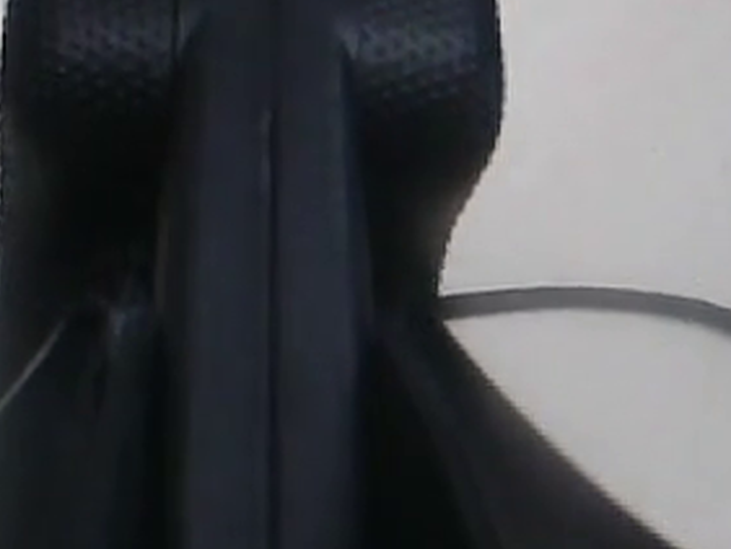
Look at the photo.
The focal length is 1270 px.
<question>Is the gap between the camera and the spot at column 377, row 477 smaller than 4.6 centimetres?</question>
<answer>nope</answer>
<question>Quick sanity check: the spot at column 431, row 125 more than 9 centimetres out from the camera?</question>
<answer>yep</answer>
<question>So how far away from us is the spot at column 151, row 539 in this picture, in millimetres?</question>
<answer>102 millimetres</answer>
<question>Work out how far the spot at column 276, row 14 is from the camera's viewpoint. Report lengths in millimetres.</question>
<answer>126 millimetres</answer>
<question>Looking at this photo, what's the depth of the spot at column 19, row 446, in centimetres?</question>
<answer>8.9 centimetres</answer>
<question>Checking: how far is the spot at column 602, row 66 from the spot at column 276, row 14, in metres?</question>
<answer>0.358 metres</answer>
